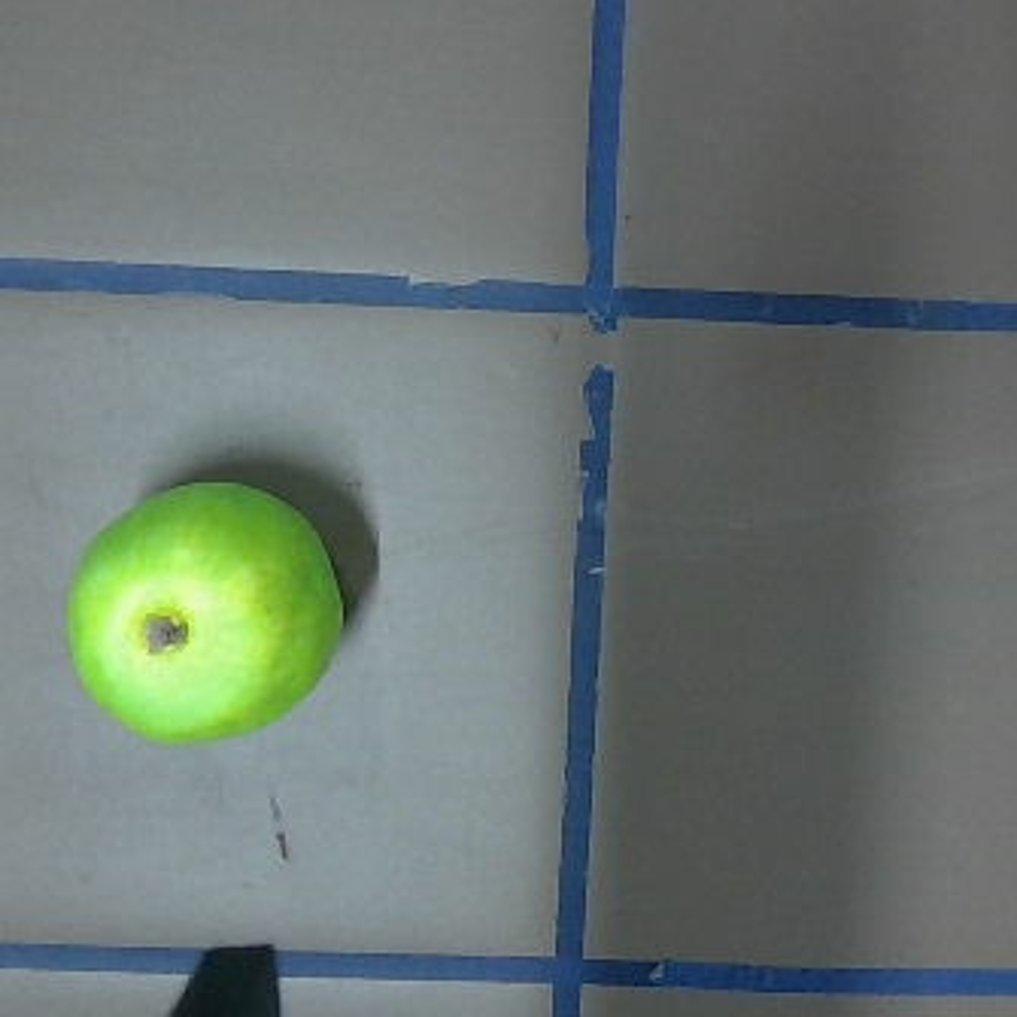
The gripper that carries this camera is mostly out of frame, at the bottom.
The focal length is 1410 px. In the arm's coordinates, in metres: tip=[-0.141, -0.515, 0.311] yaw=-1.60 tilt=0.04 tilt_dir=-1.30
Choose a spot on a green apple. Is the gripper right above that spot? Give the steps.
Green apple: pixel (204, 611)
Where the gripper would land: (597, 540)
Offset right in the picture ~ -0.117 m
Offset up in the picture ~ -0.008 m
Picture right, in the arm's axes = (cos(yaw), sin(yaw)) = (cos(-1.60), sin(-1.60)) = (-0.029, -1.000)
Picture up, in the arm's axes = (-sin(yaw), cos(yaw)) = (1.000, -0.029)
Move = offset right * picture right + offset up * picture up = -0.117 * (-0.029, -1.000) + (-0.008) * (1.000, -0.029) = (-0.005, 0.117) m
Target = tip + move = (-0.141, -0.515) + (-0.005, 0.117) = (-0.146, -0.398) m
Distance to move = sqrt((-0.005)**2 + 0.117**2) = 0.117 m
Lined up (within 0.02 m)? 0.117 >= 0.02, so no
